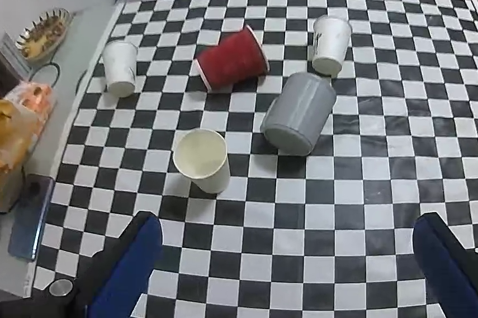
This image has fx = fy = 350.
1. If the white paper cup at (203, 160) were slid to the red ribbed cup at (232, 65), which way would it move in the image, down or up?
up
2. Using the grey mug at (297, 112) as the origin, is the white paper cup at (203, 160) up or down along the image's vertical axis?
down
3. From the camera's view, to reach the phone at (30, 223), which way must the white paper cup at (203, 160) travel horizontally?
left
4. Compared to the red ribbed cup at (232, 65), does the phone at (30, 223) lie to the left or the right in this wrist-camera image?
left
